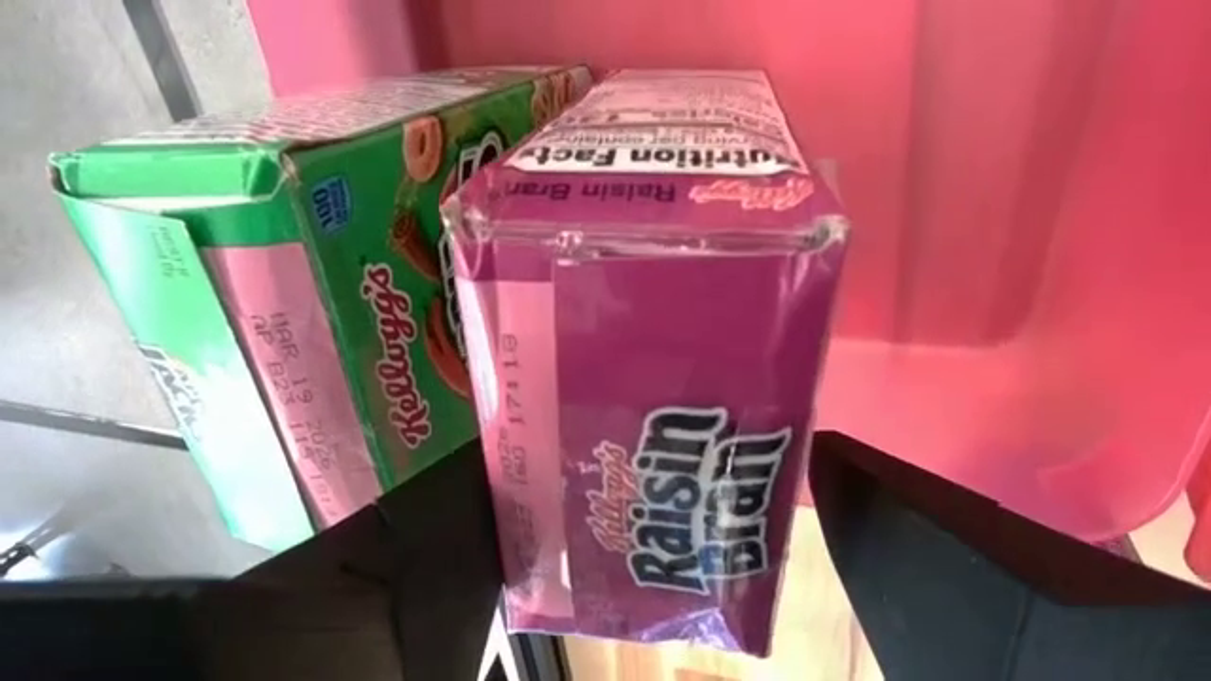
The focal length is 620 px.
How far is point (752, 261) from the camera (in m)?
0.06
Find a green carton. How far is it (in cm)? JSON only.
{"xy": [284, 324], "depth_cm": 8.1}
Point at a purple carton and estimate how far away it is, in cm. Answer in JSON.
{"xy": [644, 396], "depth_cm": 7.1}
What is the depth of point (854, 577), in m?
0.09
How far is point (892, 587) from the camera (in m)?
0.08
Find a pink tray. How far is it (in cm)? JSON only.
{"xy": [984, 226], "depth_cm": 16.4}
